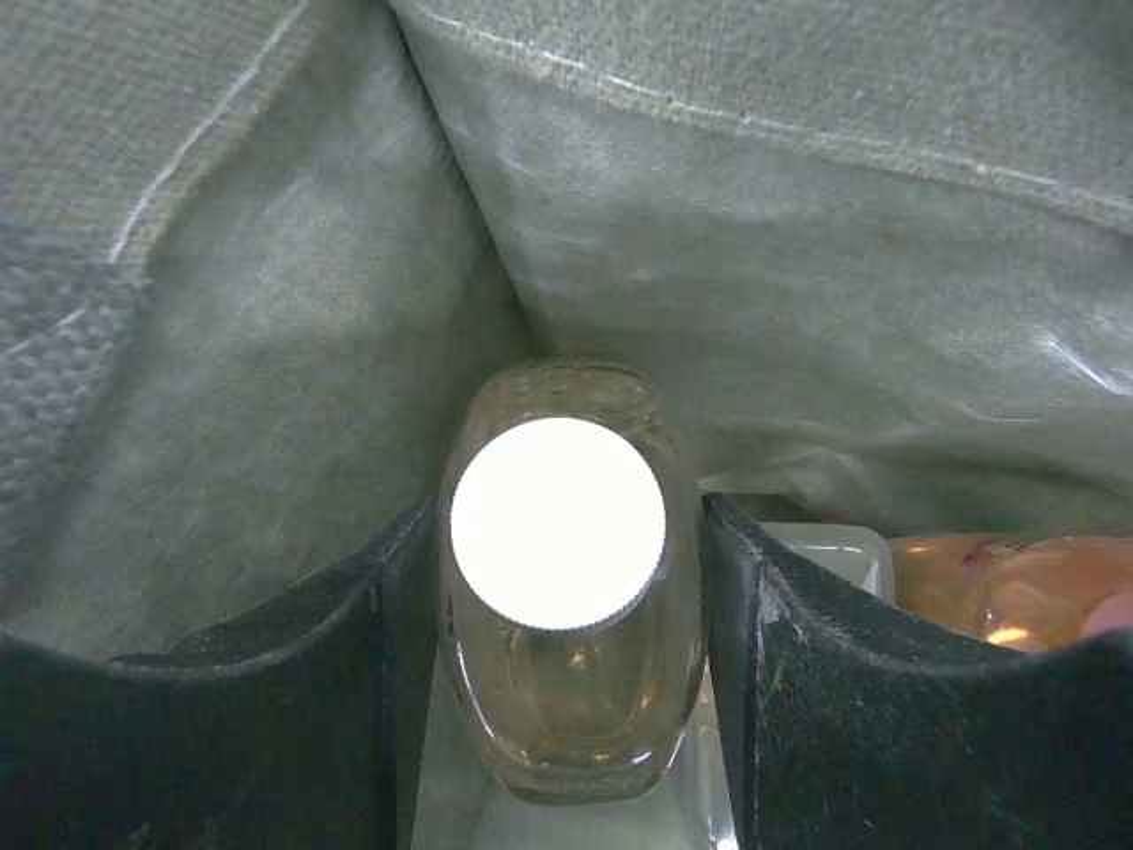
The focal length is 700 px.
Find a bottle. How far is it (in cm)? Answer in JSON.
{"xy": [558, 585], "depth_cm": 9.3}
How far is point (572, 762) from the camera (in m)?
0.122
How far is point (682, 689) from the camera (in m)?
0.123
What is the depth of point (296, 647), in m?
0.072
